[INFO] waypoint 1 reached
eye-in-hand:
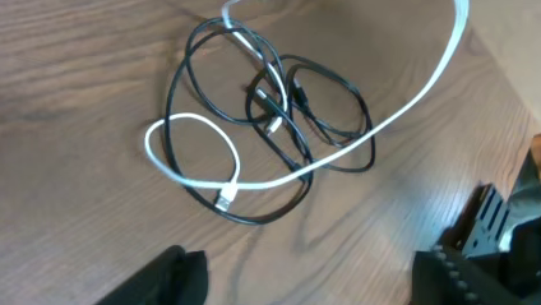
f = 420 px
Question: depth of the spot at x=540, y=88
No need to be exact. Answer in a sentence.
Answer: The spot at x=540, y=88 appears at a camera distance of 85 cm.

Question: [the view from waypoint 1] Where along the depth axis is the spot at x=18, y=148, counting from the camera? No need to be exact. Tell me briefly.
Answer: The spot at x=18, y=148 sits 33 cm from the camera.

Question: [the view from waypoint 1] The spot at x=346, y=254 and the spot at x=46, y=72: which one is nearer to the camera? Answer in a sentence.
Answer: Comparing the spot at x=346, y=254 with the spot at x=46, y=72, the nearer to the camera is the spot at x=46, y=72.

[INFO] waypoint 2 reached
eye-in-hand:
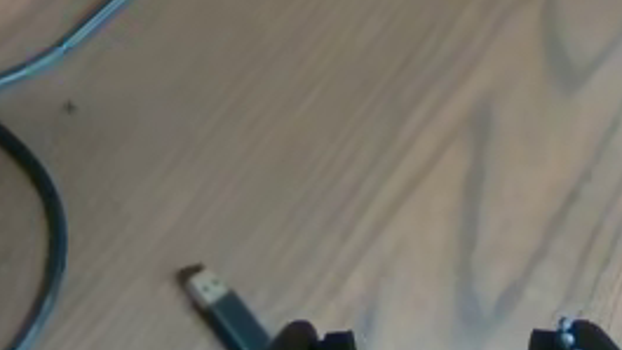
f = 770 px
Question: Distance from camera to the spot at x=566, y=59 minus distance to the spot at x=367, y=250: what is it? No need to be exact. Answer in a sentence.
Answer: The depth of the spot at x=566, y=59 exceeds that of the spot at x=367, y=250 by 6 cm.

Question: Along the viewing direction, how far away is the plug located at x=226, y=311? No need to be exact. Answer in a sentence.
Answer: The distance between the lens and the plug located at x=226, y=311 is 30 cm.

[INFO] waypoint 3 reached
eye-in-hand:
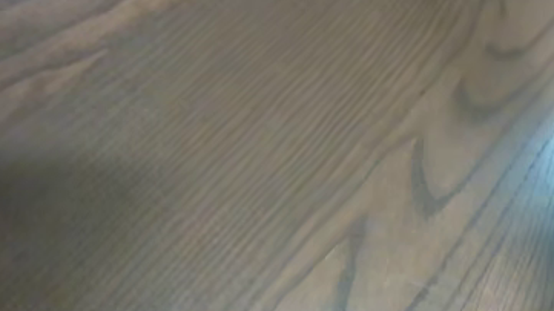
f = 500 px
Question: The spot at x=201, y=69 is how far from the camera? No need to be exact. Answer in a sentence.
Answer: The range from the camera to the spot at x=201, y=69 is 33 cm.

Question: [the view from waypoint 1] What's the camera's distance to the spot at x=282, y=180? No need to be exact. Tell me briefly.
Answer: The spot at x=282, y=180 is at a depth of 45 cm.

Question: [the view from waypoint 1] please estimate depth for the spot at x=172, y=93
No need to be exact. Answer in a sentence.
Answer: The picture puts the spot at x=172, y=93 at a depth of 42 cm.

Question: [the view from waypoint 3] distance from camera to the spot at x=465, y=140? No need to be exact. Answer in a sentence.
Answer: The distance from the camera to the spot at x=465, y=140 comes out to 37 cm.

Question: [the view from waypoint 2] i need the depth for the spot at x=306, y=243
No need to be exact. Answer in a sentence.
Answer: Along the camera's viewing axis, the spot at x=306, y=243 is 32 cm out.

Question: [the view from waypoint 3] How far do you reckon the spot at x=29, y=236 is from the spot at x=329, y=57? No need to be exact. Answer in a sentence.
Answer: The 3D distance between the spot at x=29, y=236 and the spot at x=329, y=57 comes to 22 cm.

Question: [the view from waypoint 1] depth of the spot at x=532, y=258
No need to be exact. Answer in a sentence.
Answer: From where the picture was taken, the spot at x=532, y=258 is about 42 cm away.

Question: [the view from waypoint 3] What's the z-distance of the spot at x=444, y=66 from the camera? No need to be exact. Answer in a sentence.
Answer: Measured from the camera, the spot at x=444, y=66 is 40 cm away.

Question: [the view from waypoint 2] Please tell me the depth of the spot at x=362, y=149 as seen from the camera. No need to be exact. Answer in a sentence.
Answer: From where the picture was taken, the spot at x=362, y=149 is about 34 cm away.

